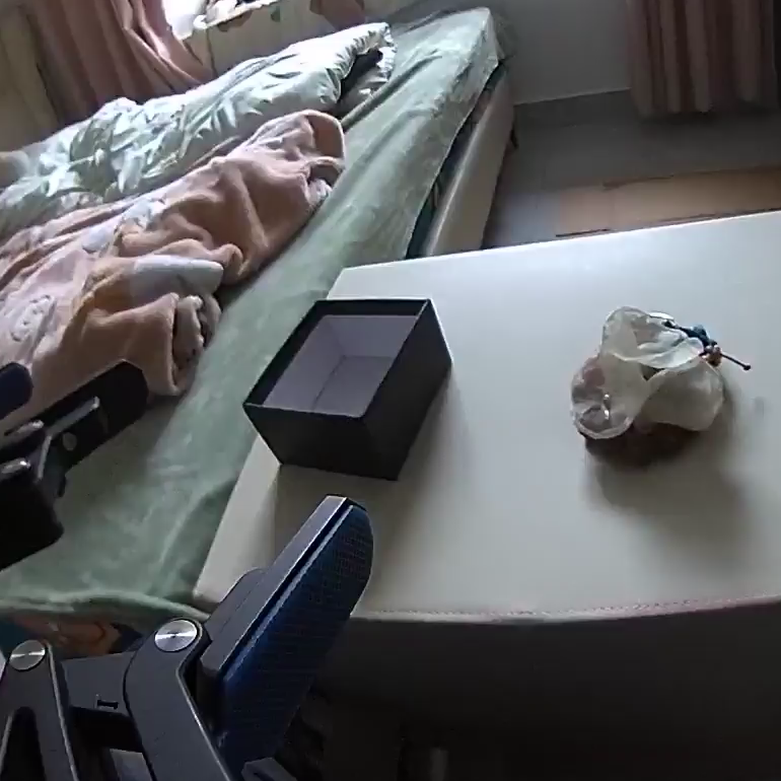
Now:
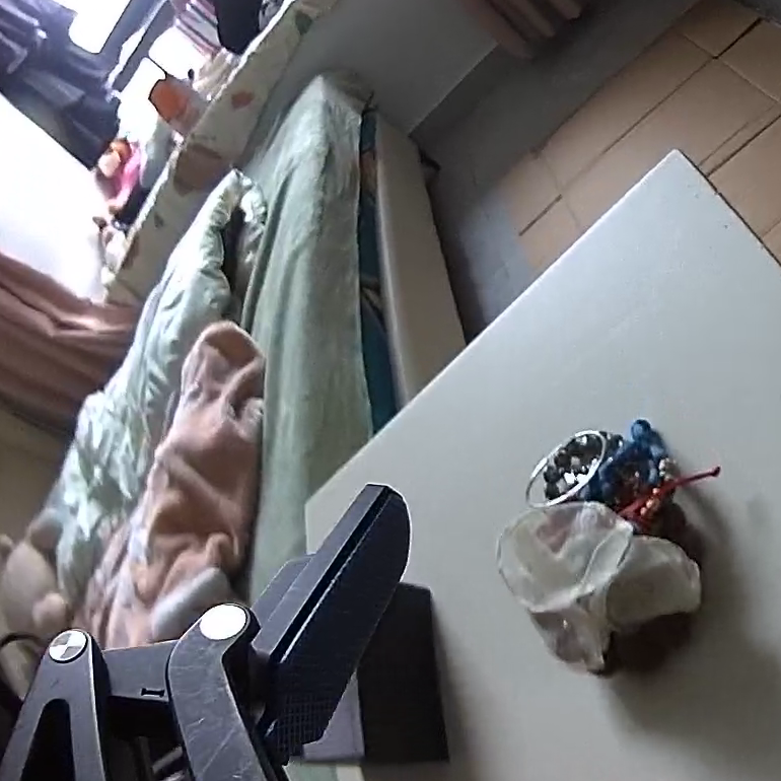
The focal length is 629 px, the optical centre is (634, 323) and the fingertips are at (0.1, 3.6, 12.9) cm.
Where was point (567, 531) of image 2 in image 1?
[652, 336]
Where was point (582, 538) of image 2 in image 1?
[662, 342]
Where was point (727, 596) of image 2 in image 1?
[718, 442]
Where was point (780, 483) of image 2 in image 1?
out of view
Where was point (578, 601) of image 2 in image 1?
[645, 369]
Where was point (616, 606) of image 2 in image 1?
[657, 397]
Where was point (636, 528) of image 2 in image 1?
[703, 353]
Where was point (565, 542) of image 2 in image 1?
[648, 341]
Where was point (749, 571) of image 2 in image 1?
[739, 434]
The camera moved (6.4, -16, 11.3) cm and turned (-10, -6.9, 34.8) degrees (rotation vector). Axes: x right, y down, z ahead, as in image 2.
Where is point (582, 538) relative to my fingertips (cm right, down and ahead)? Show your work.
In image 1: (662, 342)
Lens distortion: small
Corrected for the turn = (662, 342) rotated by (10, 6.9, -34.8) degrees = (708, 195)
Parallax in y = 195 - 538 = -343 px
Pixels from centre = 195 - 323 = -128 px
Depth = (focal length * move down - pixels from centre * move ahead) / parallax = (629 * (-16) - (-128) * 11.3) / (-343) = (-10064 - (-1446.4)) / (-343) = -8617.6 / (-343) = 25.1 cm
Right of the camera ~ -2.2 cm
Down from the camera ~ 9.0 cm
Offset = (right, down, depth) - fingertips = (-2.2, 9.0, 25.1) - (0.1, 3.6, 12.9) = (-2.3, 5.4, 12.2) cm
Between the fingers? no
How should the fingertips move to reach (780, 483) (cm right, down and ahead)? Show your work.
In image 1: out of view, so can't triangulate
Estimated depth ~ 25.6 cm
Right of the camera ~ 6.2 cm
Down from the camera ~ 6.8 cm
Offset = (right, down, depth) - fingertips = (6.2, 6.8, 25.6) - (0.1, 3.6, 12.9) = (6.1, 3.2, 12.7) cm
Between the fingers? no
